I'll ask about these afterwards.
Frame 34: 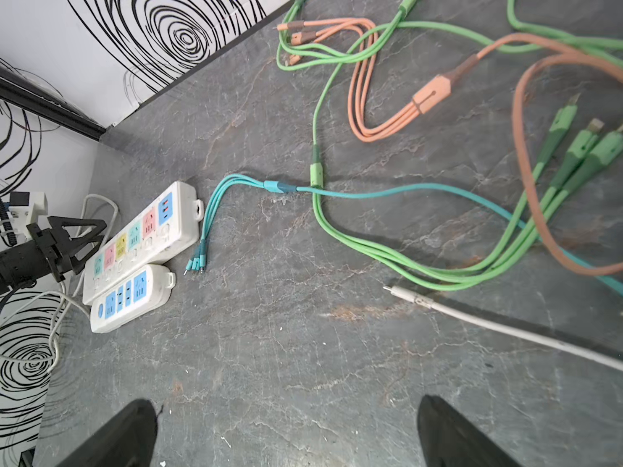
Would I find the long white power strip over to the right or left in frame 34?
left

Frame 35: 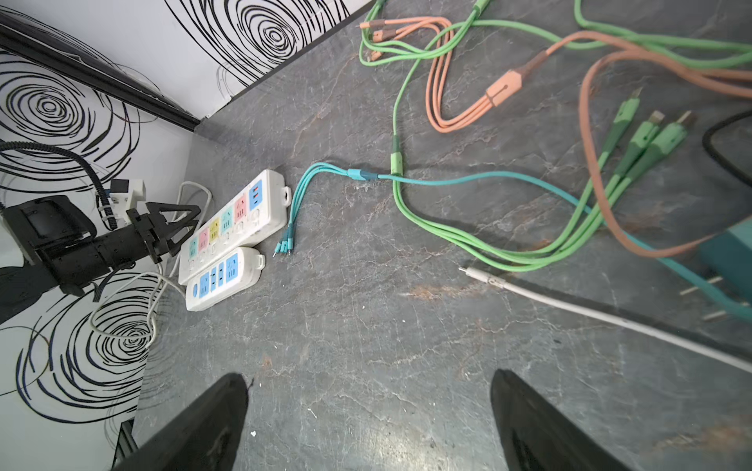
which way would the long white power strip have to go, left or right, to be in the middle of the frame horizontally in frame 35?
right

